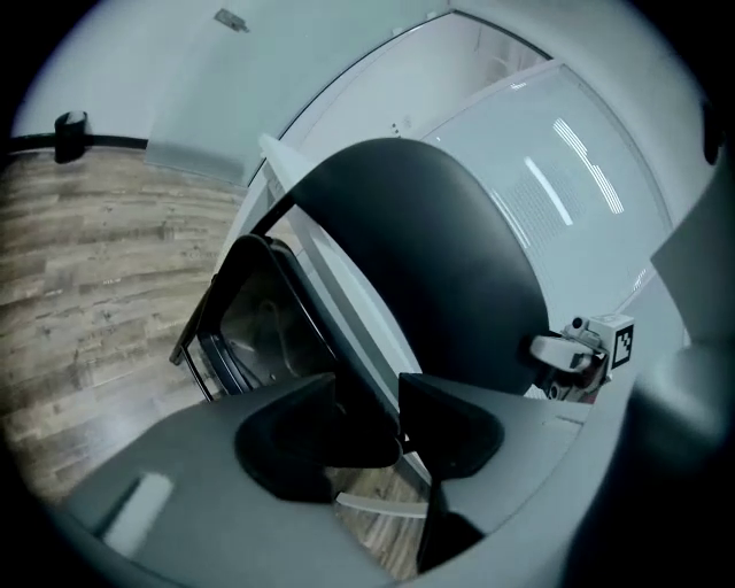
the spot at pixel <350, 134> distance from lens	1.18 m
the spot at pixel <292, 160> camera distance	0.33 m
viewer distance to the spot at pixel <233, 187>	1.10 m
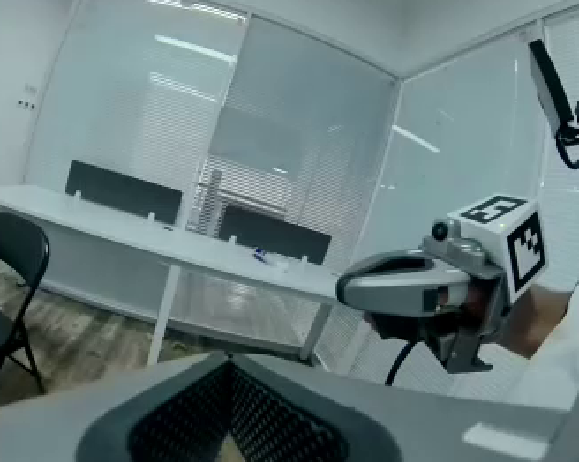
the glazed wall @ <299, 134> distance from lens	1.84 m
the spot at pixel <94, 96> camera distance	1.34 m
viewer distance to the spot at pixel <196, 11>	1.46 m
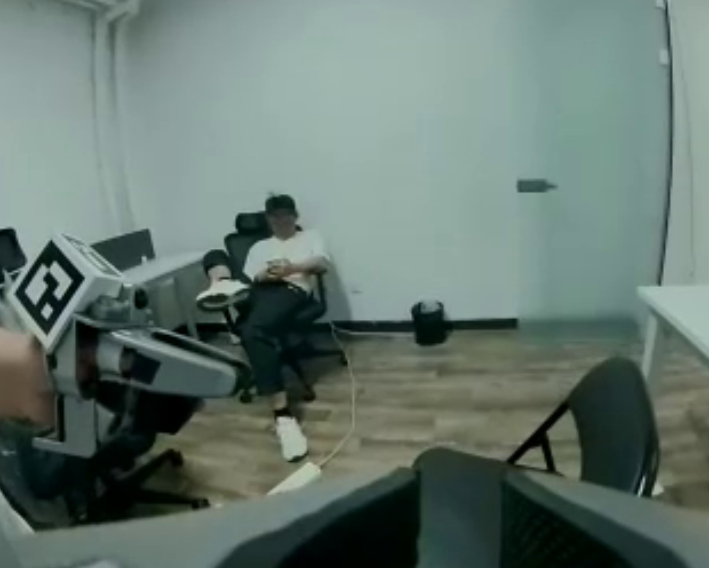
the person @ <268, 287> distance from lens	1.95 m
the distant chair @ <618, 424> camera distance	0.38 m
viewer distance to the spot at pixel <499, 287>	2.09 m
